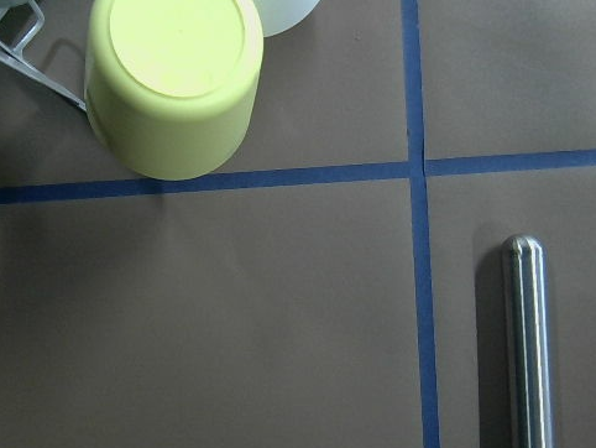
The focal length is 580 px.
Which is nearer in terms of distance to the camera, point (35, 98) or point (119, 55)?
point (119, 55)

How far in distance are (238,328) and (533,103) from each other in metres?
0.220

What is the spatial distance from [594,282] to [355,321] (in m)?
0.144

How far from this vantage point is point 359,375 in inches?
13.61

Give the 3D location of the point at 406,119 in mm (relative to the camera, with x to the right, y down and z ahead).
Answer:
(64, -62, 346)

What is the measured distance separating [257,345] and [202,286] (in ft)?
0.161

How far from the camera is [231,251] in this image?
1.126ft

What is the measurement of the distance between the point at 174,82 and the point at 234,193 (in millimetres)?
161

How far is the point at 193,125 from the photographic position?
0.645ft

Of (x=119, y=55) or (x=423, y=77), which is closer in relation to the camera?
(x=119, y=55)

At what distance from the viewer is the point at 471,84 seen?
347mm

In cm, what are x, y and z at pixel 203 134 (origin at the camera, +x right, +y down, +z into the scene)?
(-3.4, -3.3, 20.9)

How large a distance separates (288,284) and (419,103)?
0.132 metres

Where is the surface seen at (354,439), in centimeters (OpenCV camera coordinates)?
(3.4, 13.1, 34.6)

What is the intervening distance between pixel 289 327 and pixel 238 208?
7.8 cm

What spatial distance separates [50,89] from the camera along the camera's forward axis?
1.110 feet

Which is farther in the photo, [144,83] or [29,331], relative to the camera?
[29,331]

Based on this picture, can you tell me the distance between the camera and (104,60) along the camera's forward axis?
18.2cm

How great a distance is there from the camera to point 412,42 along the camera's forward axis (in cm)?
34.6

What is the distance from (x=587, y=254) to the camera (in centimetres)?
35.0

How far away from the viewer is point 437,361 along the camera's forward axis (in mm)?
347
